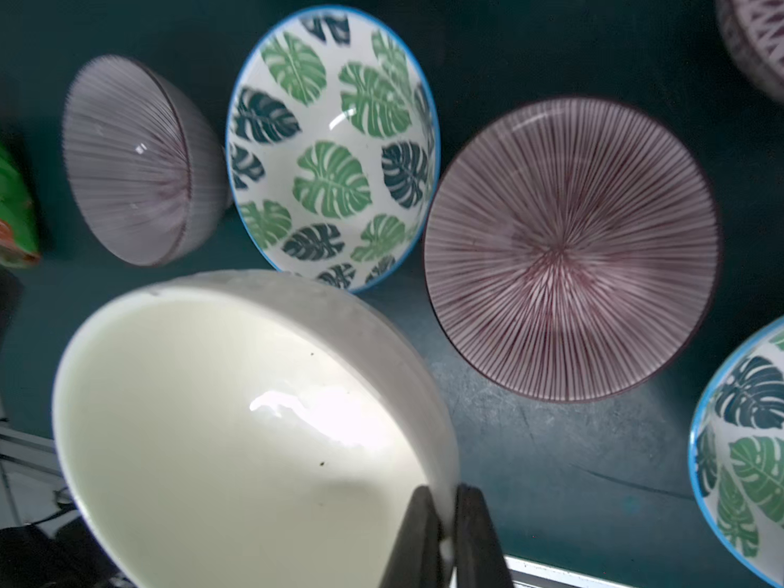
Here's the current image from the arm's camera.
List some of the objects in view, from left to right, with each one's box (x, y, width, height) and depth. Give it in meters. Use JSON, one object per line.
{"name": "purple patterned bowl", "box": [62, 55, 168, 211], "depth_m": 0.255}
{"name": "green leaf-patterned bowl", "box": [226, 6, 215, 286], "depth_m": 0.220}
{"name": "purple patterned bowl", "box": [425, 98, 296, 304], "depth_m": 0.186}

